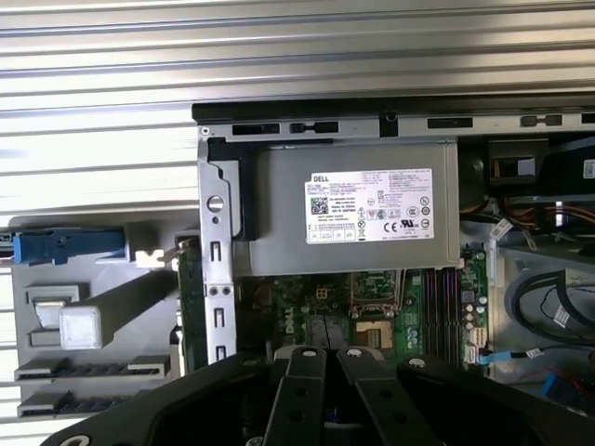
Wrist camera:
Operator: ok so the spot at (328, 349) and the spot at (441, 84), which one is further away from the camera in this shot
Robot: the spot at (441, 84)
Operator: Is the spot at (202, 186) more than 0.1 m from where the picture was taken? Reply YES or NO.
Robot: YES
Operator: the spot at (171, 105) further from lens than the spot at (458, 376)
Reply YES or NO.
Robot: YES
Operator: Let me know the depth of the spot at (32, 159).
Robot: approx. 0.370 m
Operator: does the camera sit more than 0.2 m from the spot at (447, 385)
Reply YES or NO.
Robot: NO
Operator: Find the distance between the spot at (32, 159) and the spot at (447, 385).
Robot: approx. 0.428 m
